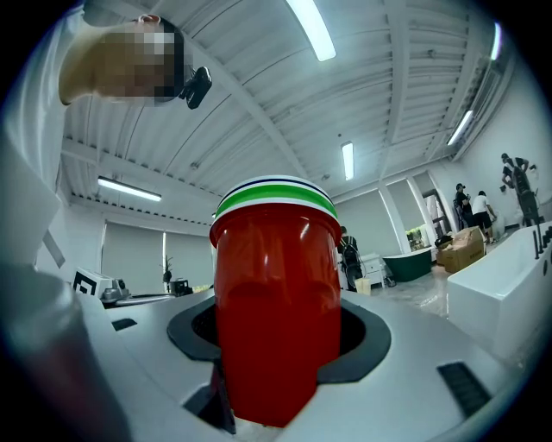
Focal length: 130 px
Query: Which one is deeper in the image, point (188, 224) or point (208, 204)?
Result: point (188, 224)
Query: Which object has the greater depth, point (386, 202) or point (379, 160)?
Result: point (386, 202)
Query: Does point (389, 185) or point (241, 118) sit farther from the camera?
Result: point (389, 185)
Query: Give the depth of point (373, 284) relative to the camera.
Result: about 8.3 feet
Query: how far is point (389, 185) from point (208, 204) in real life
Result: about 16.7 feet
